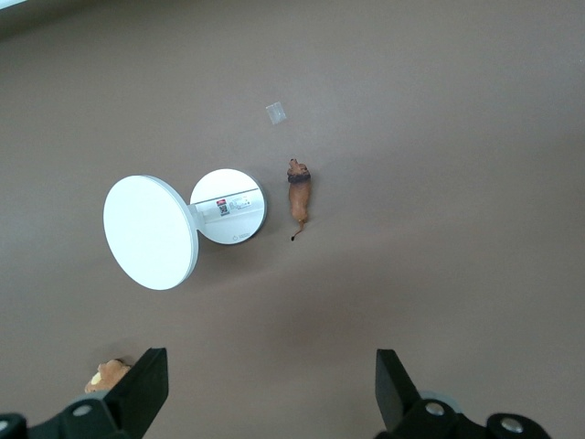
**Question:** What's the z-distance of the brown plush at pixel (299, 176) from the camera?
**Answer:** Approximately 50.4 cm

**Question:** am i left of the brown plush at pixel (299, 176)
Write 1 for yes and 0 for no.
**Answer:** 1

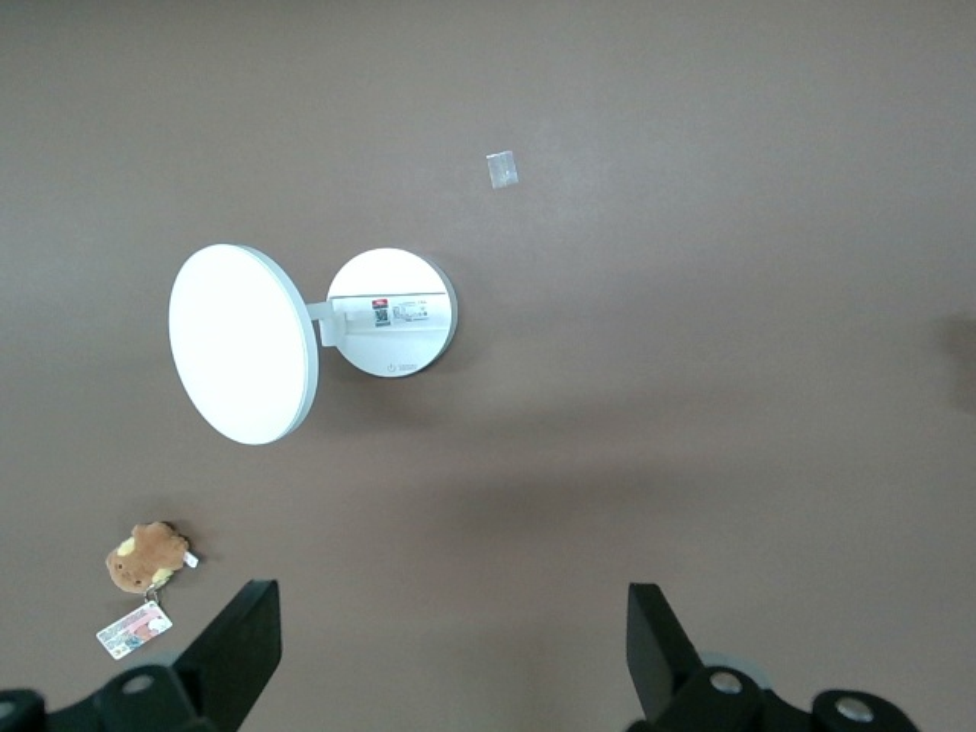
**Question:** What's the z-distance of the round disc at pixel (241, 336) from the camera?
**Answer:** Approximately 33.7 cm

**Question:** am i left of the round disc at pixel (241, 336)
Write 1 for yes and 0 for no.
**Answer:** 0

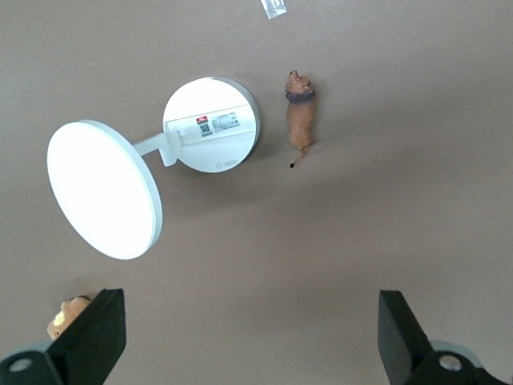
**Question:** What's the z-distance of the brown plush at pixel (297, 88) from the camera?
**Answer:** Approximately 46.7 cm

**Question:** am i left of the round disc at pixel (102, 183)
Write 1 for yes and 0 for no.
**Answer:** 0

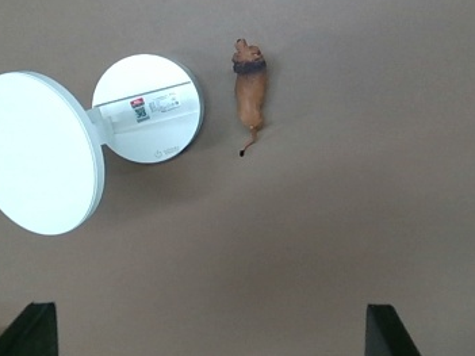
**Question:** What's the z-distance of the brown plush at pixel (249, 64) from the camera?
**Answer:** Approximately 51.6 cm

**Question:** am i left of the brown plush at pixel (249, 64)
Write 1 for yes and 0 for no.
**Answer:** 1

